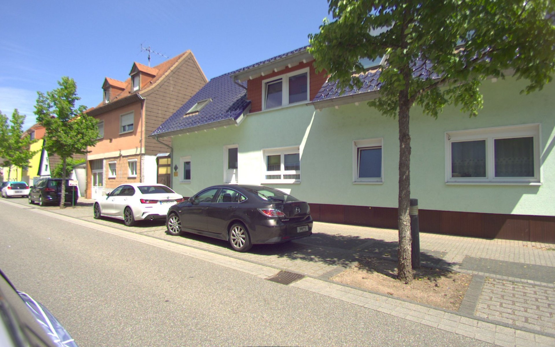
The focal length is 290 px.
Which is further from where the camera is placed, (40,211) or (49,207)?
(49,207)

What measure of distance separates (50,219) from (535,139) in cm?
1665

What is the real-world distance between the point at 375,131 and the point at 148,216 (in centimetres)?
781

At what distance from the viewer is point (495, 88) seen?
7.43m

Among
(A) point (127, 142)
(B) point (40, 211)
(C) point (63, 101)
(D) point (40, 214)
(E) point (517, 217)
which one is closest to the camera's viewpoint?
(E) point (517, 217)

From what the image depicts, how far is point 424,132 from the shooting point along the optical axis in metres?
8.39

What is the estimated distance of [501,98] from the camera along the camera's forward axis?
24.1 ft

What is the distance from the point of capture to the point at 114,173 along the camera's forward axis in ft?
71.3

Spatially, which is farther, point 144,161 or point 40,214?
point 144,161

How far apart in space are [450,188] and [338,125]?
13.0 feet

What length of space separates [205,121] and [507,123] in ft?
36.5

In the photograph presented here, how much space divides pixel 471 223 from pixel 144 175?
17634 millimetres

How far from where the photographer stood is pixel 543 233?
6801 mm

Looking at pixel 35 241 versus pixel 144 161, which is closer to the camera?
pixel 35 241

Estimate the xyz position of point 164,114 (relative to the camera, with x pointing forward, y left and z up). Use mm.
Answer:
(19877, 7496, 3868)

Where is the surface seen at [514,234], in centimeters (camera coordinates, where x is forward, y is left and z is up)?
(711, -594, -149)

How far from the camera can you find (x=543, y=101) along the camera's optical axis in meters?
6.84

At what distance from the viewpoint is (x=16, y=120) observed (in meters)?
28.8

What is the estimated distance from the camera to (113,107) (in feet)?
69.3

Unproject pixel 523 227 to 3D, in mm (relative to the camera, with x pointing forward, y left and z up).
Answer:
(7006, -6089, -1300)

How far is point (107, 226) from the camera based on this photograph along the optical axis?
9923 mm

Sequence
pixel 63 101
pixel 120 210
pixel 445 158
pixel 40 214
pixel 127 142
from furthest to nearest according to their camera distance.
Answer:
1. pixel 127 142
2. pixel 63 101
3. pixel 40 214
4. pixel 120 210
5. pixel 445 158

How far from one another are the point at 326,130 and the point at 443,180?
13.3 ft
